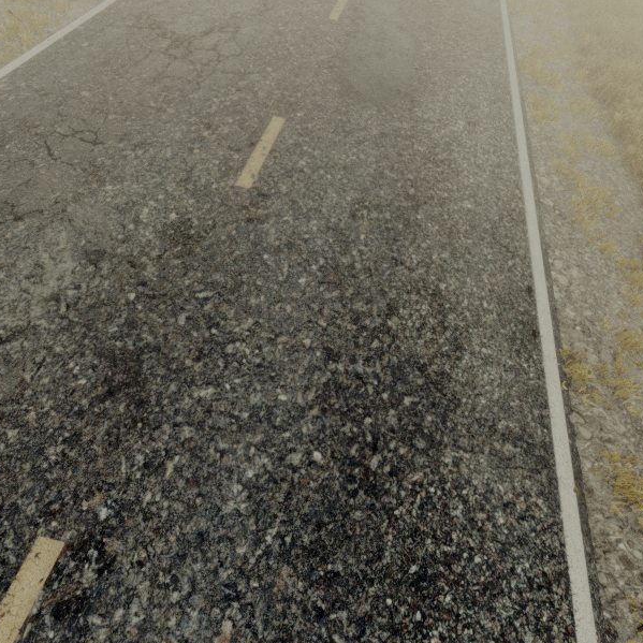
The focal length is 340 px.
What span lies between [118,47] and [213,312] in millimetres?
4930

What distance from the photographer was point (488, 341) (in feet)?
11.2

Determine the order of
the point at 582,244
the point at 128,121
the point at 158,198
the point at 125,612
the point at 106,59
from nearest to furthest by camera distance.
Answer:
1. the point at 125,612
2. the point at 158,198
3. the point at 128,121
4. the point at 582,244
5. the point at 106,59

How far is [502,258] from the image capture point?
13.3 ft

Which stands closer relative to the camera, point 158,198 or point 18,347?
point 18,347

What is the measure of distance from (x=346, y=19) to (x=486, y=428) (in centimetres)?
766

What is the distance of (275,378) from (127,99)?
432 centimetres

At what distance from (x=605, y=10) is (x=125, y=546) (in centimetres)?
1454

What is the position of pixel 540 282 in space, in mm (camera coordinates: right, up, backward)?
(2576, 455, -3969)

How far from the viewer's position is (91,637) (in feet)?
6.51

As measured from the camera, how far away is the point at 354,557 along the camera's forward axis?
2340mm

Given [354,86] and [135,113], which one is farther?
[354,86]

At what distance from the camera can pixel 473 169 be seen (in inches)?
190

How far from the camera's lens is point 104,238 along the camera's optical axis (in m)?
3.38

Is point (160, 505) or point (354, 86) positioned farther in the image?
point (354, 86)

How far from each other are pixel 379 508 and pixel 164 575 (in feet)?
4.80

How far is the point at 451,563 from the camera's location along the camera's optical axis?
241cm

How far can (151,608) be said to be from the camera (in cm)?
207

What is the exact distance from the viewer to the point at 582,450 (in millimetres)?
3133

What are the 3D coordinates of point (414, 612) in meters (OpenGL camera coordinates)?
(0.62, -1.92, -2.24)

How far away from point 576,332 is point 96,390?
189 inches

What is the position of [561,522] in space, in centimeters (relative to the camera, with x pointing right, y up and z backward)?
(193, -161, -269)

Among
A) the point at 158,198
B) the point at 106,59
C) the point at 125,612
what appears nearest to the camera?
the point at 125,612
